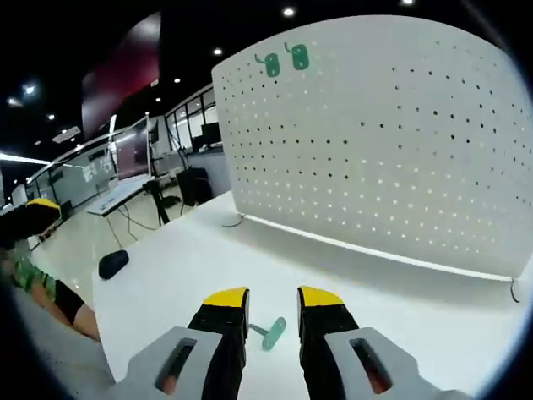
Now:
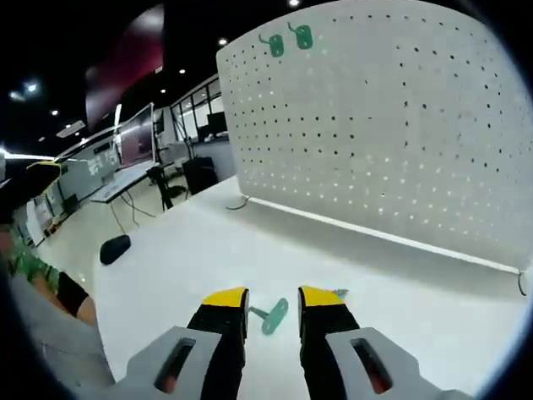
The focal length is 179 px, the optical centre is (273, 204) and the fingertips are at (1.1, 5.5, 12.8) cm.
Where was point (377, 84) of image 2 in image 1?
[371, 107]
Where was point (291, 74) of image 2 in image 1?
[287, 95]
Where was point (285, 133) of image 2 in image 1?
[280, 154]
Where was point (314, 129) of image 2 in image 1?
[309, 151]
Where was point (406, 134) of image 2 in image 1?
[399, 156]
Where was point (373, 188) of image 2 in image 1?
[367, 208]
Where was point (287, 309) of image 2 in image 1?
[285, 327]
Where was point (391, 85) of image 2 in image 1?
[386, 108]
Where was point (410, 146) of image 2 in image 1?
[403, 169]
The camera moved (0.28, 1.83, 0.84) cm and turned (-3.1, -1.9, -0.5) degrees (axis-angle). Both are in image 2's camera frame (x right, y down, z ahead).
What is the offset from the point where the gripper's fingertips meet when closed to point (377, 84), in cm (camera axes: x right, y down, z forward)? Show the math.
In image 1: (371, 107)
Lens distortion: too large to triangulate
Estimated depth ~ 15.6 cm
Right of the camera ~ 12.8 cm
Down from the camera ~ -14.8 cm
Offset = (right, down, depth) - fingertips = (12.8, -14.8, 15.6) - (1.1, 5.5, 12.8) = (11.7, -20.3, 2.8) cm
Would closing now pinch that exact spot? no
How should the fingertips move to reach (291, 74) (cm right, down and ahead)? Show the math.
In image 1: (287, 95)
Lens distortion: too large to triangulate
Estimated depth ~ 21.9 cm
Right of the camera ~ 2.8 cm
Down from the camera ~ -19.8 cm
Offset = (right, down, depth) - fingertips = (2.8, -19.8, 21.9) - (1.1, 5.5, 12.8) = (1.7, -25.3, 9.1) cm
Would closing now pinch that exact spot? no
